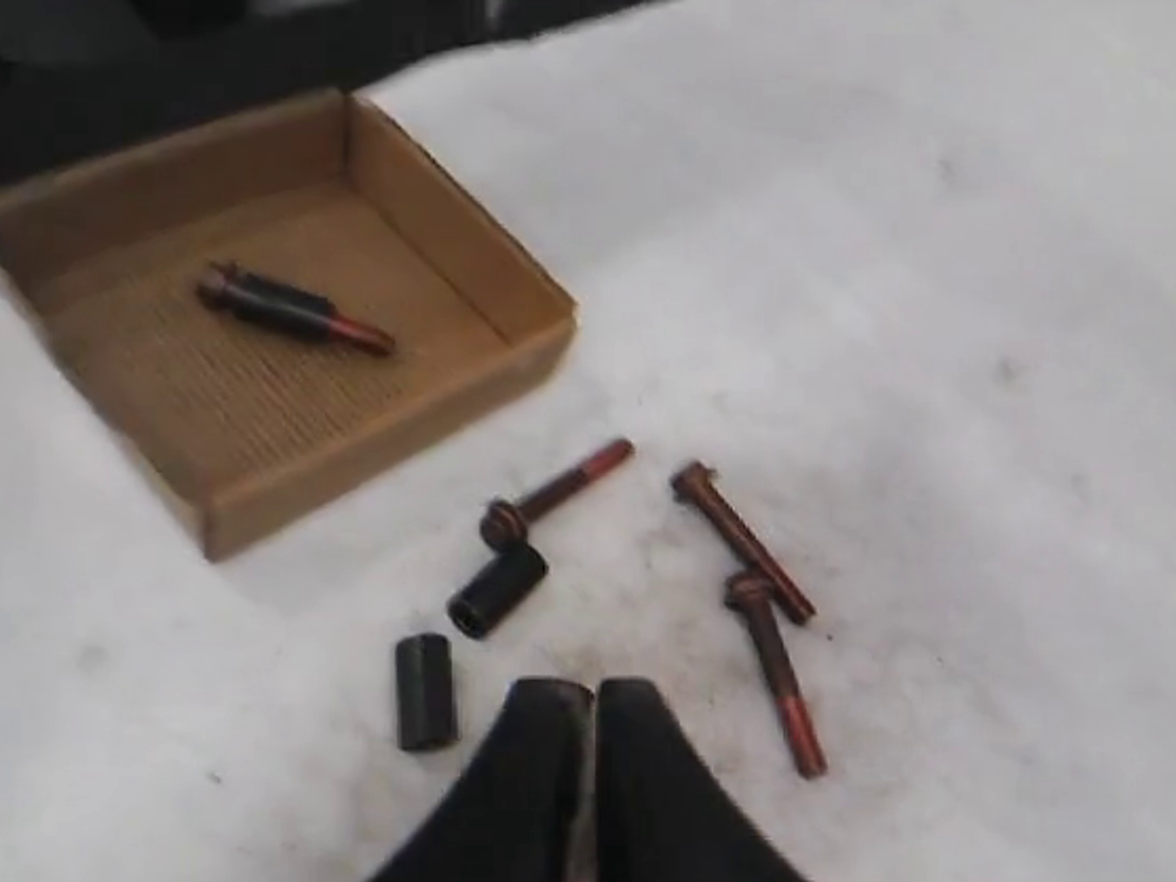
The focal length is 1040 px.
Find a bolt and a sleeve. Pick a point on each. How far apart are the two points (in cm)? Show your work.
Bolt: at (778, 669), depth ≈ 35.9 cm
Sleeve: at (425, 691), depth ≈ 32.0 cm
Difference across the image ≈ 11.6 cm
Depth difference = 35.9 − 32.0 = 3.9 cm
Total distance = √(difference across the image² + depth difference²) = √(11.6² + 3.9²) = 12.2 cm
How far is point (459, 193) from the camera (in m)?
0.424
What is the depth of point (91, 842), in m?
0.288
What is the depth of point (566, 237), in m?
0.478
